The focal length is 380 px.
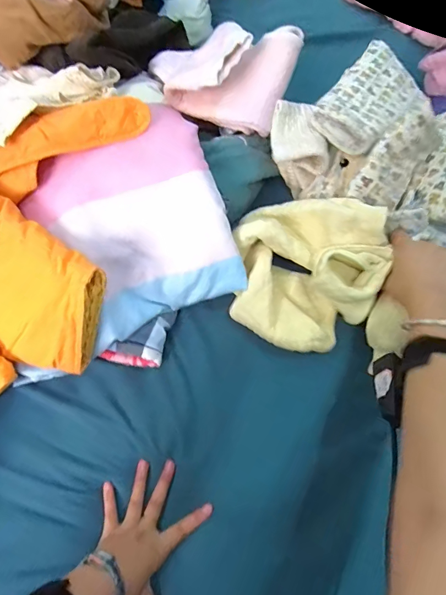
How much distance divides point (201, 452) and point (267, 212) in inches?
13.16

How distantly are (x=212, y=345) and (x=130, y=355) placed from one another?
108 mm

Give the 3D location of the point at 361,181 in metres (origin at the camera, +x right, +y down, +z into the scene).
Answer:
(0.174, -0.146, 0.482)

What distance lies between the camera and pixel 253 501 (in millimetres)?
456

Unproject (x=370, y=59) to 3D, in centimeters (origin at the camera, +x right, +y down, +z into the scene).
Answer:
(20.8, -33.6, 54.3)

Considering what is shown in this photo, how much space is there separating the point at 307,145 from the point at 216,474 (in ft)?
1.423

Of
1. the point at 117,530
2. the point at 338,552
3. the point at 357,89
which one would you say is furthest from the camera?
the point at 357,89

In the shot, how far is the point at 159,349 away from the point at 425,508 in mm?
335

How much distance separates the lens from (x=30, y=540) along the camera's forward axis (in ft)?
1.447

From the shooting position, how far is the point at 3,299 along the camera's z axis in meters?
0.441

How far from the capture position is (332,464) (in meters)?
0.442

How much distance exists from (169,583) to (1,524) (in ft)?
0.669

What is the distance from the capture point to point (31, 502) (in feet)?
1.500

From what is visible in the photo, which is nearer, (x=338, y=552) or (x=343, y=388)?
(x=338, y=552)

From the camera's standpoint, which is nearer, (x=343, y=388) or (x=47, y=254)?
(x=47, y=254)

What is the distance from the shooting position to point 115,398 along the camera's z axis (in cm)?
49.7

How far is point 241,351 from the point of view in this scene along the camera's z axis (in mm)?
509

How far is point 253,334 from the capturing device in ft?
1.673

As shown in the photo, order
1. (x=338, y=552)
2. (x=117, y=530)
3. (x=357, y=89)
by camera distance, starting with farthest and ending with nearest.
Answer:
(x=357, y=89), (x=117, y=530), (x=338, y=552)

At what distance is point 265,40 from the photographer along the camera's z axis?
53.4 cm

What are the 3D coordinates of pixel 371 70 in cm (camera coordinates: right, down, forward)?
(20.8, -31.9, 53.8)

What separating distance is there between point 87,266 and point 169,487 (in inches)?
11.34

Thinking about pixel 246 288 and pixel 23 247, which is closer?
pixel 23 247
